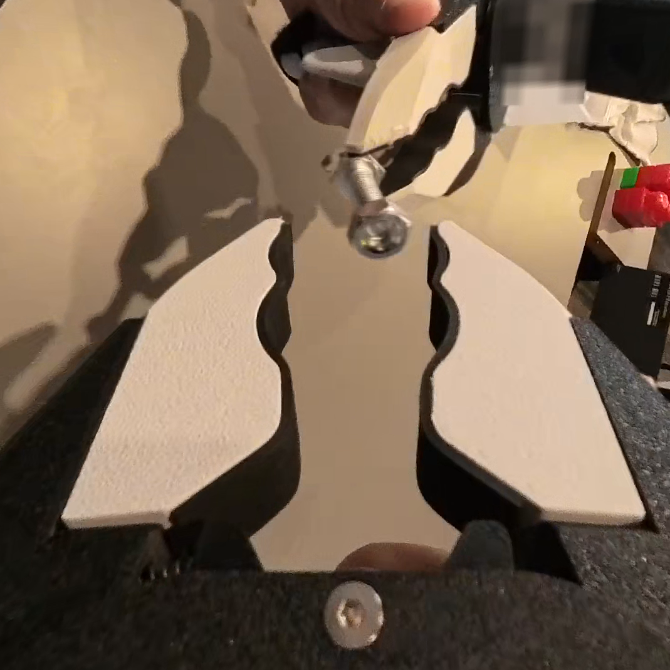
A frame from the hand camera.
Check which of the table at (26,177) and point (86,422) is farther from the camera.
table at (26,177)

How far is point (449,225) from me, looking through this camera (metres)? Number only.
0.118

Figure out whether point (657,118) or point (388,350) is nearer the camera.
point (388,350)

